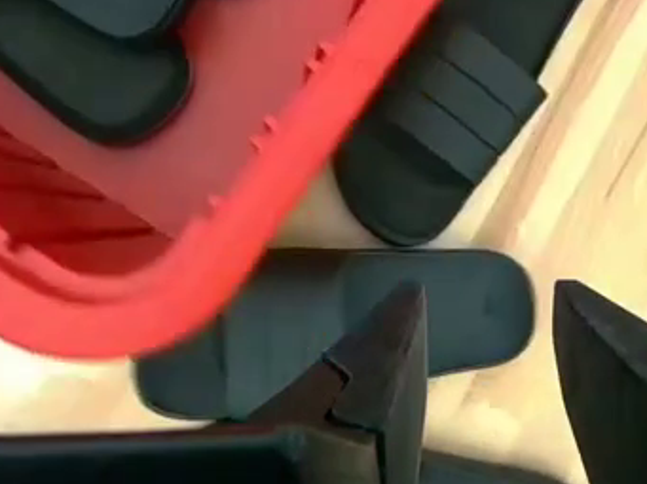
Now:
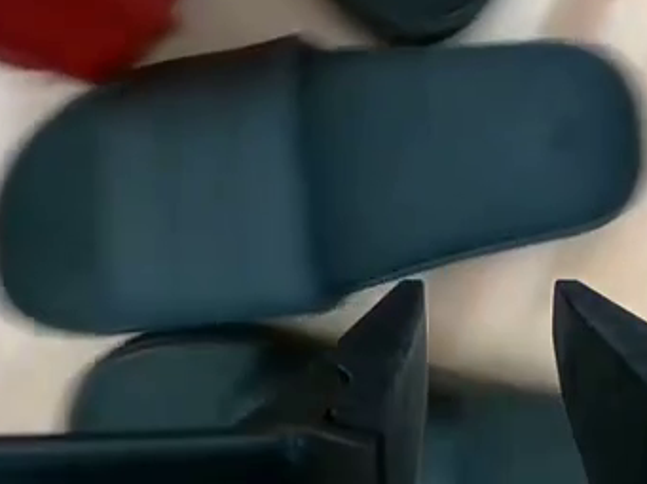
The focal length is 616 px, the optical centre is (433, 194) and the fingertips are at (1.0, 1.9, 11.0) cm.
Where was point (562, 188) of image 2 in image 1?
[488, 339]
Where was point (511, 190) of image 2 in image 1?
[455, 342]
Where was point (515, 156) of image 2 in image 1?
[459, 321]
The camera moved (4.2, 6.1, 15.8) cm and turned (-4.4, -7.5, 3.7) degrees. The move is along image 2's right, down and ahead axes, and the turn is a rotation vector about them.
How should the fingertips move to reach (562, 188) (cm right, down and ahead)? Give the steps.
In image 1: (488, 339)
Lens distortion: small
Corrected for the turn = (488, 339) rotated by (4.4, 7.5, -3.7) degrees = (577, 286)
Parallax in y = 286 - 188 = 98 px
Pixels from centre = 286 - 194 = 92 px
Depth = (focal length · move down - pixels from centre · move ahead) / parallax = (616 · 6.1 - 92 · 15.8) / 98 = (3757.6 - 1453.6) / 98 = 2304 / 98 = 23.5 cm
Right of the camera = (x - centre x) · depth / focal length = (562 - 433) · 23.5 / 616 = 4.9 cm
Down from the camera = (y - centre y) · depth / focal length = (188 - 194) · 23.5 / 616 = -0.2 cm
From the fingertips = (right, down, depth) - fingertips = (4.9, -0.2, 23.5) - (1.0, 1.9, 11.0) = (3.9, -2.1, 12.5) cm
Would closing now pinch that exact spot? no
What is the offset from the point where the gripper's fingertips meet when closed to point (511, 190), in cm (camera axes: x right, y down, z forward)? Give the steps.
In image 1: (455, 342)
Lens distortion: small
Corrected for the turn = (455, 342) rotated by (4.4, 7.5, -3.7) degrees = (544, 290)
Parallax in y = 290 - 190 = 100 px
Pixels from centre = 290 - 194 = 96 px
Depth = (focal length · move down - pixels from centre · move ahead) / parallax = (616 · 6.1 - 96 · 15.8) / 100 = (3757.6 - 1516.8) / 100 = 2240.8 / 100 = 22.4 cm
Right of the camera = (x - centre x) · depth / focal length = (511 - 433) · 22.4 / 616 = 2.8 cm
Down from the camera = (y - centre y) · depth / focal length = (190 - 194) · 22.4 / 616 = -0.1 cm
From the fingertips = (right, down, depth) - fingertips = (2.8, -0.1, 22.4) - (1.0, 1.9, 11.0) = (1.8, -2.0, 11.4) cm
Would closing now pinch that exact spot? no
